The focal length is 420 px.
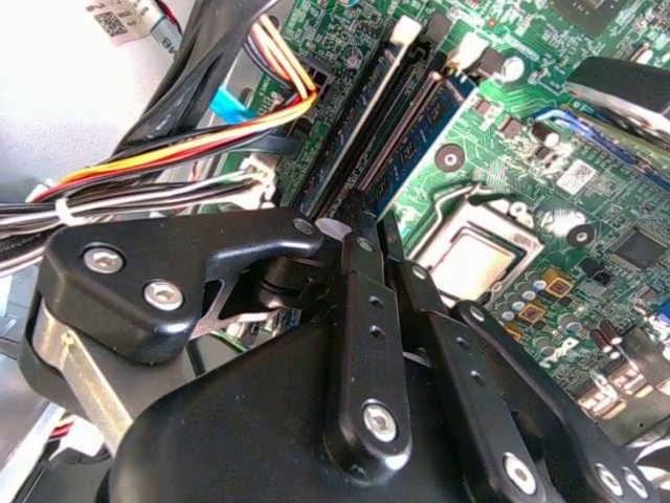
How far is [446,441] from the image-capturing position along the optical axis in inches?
2.99

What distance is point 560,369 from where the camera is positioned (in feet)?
0.772

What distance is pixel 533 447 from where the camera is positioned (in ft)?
0.307

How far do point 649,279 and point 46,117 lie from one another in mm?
287

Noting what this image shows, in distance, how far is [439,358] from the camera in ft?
0.299

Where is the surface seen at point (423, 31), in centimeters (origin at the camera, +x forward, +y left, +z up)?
(12.8, -2.8, 6.7)

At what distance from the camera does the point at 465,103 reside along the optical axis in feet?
0.423

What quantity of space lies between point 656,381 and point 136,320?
234mm

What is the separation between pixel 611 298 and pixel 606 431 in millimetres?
89

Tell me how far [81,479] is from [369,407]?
0.736 ft

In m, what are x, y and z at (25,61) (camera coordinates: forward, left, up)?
(0.164, 0.124, 0.075)

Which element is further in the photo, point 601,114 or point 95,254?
point 601,114

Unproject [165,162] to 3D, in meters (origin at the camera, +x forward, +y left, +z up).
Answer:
(0.116, 0.047, 0.024)

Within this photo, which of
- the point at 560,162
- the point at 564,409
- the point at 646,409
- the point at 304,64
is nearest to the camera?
the point at 564,409

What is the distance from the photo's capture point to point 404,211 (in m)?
0.182

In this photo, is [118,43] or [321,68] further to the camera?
[321,68]

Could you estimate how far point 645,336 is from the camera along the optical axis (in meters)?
0.214

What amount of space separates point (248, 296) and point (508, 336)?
0.074 meters

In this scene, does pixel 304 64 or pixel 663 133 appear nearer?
pixel 663 133

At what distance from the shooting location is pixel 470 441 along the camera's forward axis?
2.83 inches

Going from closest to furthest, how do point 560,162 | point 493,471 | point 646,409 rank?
point 493,471 → point 560,162 → point 646,409

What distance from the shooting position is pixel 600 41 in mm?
145

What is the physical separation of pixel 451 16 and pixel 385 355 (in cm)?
12.1
